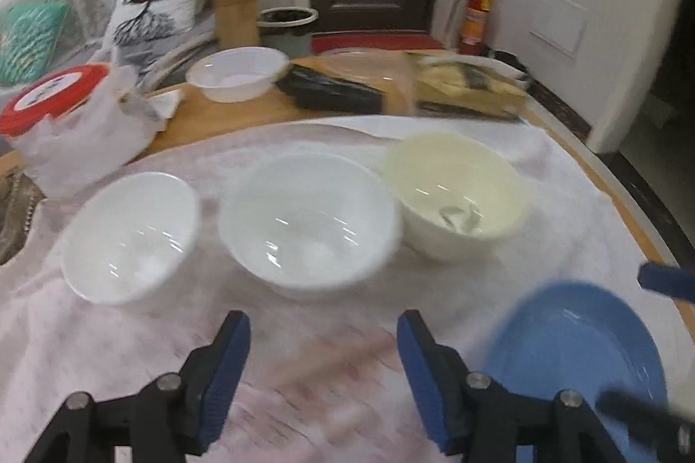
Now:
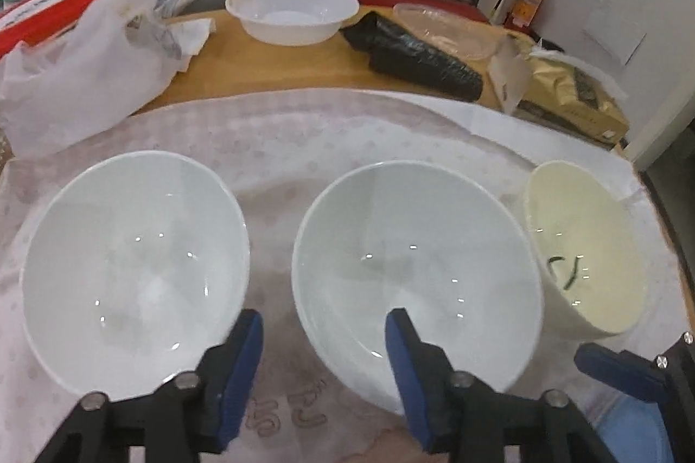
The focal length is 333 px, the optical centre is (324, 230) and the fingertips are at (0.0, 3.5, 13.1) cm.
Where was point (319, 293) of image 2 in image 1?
[254, 250]
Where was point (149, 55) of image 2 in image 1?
[136, 119]
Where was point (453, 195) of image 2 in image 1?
[331, 170]
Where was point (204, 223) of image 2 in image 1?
[179, 212]
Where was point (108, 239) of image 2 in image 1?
[118, 238]
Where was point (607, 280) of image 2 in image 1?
[495, 213]
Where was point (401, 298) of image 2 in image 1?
[313, 247]
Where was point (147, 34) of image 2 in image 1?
[133, 105]
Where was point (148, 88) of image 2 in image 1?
[137, 143]
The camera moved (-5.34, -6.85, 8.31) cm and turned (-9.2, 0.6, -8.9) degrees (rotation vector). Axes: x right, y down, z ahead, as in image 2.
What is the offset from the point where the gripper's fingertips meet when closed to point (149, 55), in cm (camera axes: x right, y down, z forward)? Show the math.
In image 1: (136, 119)
Lens distortion: too large to triangulate
Depth: about 20.0 cm
Right of the camera: about -13.2 cm
Down from the camera: about -13.2 cm
From the fingertips = (right, down, depth) - fingertips = (-13.2, -13.2, 20.0) - (0.0, 3.5, 13.1) = (-13.2, -16.7, 6.9) cm
Between the fingers? no
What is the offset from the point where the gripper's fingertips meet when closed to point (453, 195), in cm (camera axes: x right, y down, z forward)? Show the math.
In image 1: (331, 170)
Lens distortion: small
Without the rotation = (331, 170) rotated by (9.2, -0.6, 8.9) degrees = (342, 115)
Disparity in x = 342 - 453 = -111 px
Pixels from centre = 342 - 324 = 18 px
Depth = (focal length * move right - pixels from centre * move ahead) / disparity = (333 * (-5.34) - 18 * 8.31) / (-111) = (-1778.22 - 149.58) / (-111) = -1927.8 / (-111) = 17.4 cm
Right of the camera: about 7.2 cm
Down from the camera: about -1.9 cm
From the fingertips = (right, down, depth) - fingertips = (7.2, -1.9, 17.4) - (0.0, 3.5, 13.1) = (7.2, -5.4, 4.3) cm
Between the fingers? no
